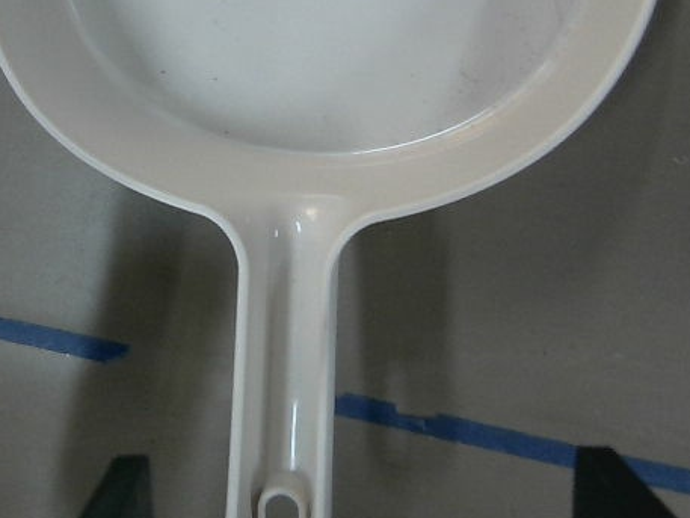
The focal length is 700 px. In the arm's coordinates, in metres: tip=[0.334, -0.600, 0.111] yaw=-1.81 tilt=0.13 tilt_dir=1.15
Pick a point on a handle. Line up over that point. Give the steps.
Handle: pixel (287, 245)
Where the gripper would land: (375, 334)
Error right in the picture: about -0.024 m
Error up in the picture: about 0.044 m
Picture right, in the arm's axes = (cos(yaw), sin(yaw)) = (cos(-1.81), sin(-1.81)) = (-0.237, -0.972)
Picture up, in the arm's axes = (-sin(yaw), cos(yaw)) = (0.972, -0.237)
Move = error right * picture right + error up * picture up = -0.024 * (-0.237, -0.972) + 0.044 * (0.972, -0.237) = (0.048, 0.013) m
Target = tip + move = (0.334, -0.600) + (0.048, 0.013) = (0.382, -0.587) m
Distance to move = sqrt(0.048^2 + 0.013^2) = 0.050 m
Lined up before moving (within 0.02 m)? 0.050 >= 0.02, so no
